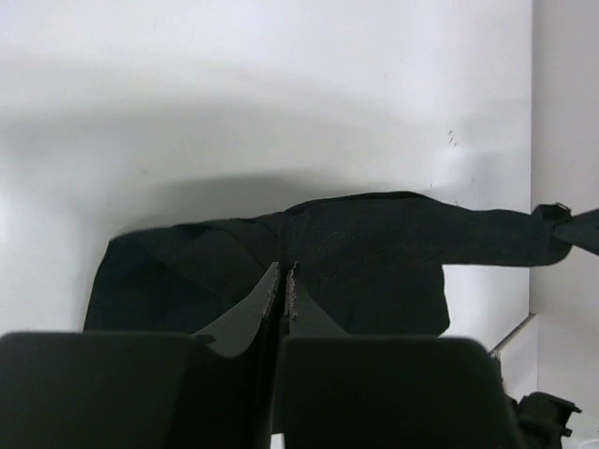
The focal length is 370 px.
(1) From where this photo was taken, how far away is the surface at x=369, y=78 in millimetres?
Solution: 411
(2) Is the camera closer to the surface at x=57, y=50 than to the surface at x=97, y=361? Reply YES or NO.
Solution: NO
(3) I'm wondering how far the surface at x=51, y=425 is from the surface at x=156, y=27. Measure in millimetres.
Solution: 302
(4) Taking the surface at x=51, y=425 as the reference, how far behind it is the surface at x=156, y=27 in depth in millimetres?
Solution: 239
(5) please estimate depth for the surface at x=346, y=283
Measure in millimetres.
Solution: 396
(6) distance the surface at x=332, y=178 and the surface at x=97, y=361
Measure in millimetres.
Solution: 368
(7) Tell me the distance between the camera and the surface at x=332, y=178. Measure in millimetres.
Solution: 391
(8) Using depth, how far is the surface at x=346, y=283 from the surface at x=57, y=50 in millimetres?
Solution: 315
